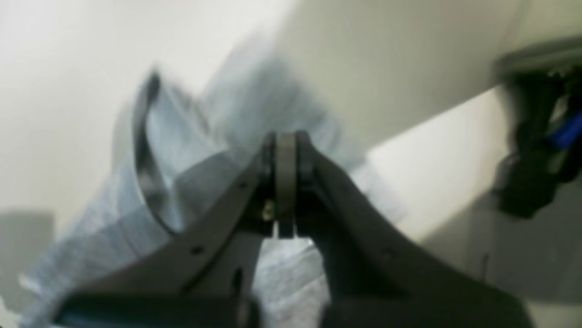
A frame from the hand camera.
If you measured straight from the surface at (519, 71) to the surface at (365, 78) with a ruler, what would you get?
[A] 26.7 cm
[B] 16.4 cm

B

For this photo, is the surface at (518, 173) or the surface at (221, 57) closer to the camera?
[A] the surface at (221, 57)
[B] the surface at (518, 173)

A

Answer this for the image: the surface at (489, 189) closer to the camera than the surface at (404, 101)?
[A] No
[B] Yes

A

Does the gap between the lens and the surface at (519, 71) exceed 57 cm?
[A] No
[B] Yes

A

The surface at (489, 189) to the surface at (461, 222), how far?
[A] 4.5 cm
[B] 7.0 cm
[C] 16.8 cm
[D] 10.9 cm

A

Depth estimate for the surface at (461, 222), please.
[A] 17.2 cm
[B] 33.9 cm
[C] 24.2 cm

C

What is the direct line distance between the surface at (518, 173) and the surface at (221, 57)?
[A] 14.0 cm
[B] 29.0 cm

B

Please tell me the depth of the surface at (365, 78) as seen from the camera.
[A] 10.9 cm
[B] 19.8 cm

B

